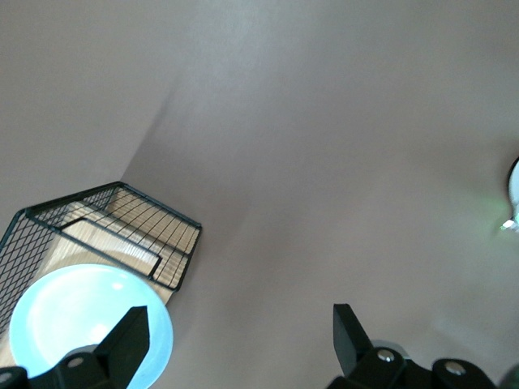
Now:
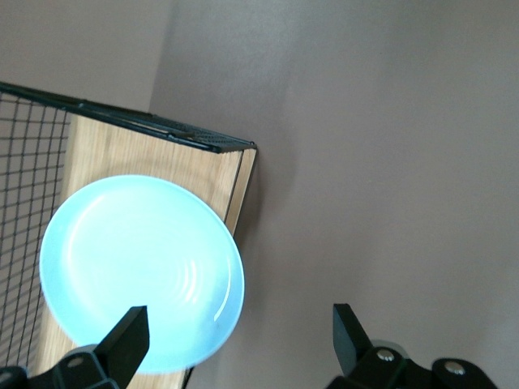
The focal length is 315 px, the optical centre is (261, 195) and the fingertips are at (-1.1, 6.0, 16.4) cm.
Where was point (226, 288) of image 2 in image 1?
[156, 350]
